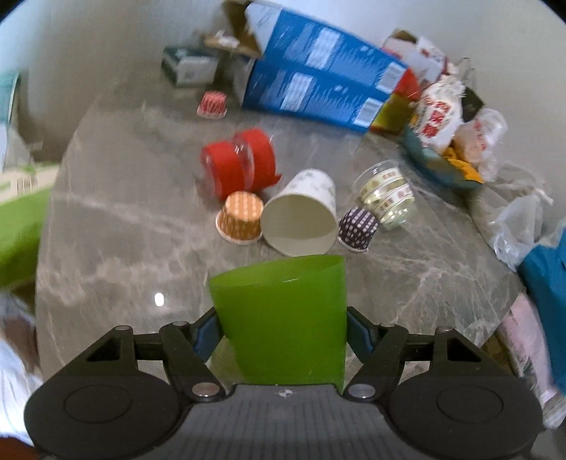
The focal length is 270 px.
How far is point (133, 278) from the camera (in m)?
0.198
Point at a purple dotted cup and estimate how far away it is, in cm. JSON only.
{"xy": [357, 226], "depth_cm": 28.7}
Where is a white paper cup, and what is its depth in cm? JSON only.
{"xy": [301, 219], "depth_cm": 23.7}
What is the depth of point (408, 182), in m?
0.485
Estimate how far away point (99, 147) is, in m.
0.273
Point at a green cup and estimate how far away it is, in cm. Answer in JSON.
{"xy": [283, 318], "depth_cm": 11.0}
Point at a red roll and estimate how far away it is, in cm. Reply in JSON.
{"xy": [238, 166], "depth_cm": 25.0}
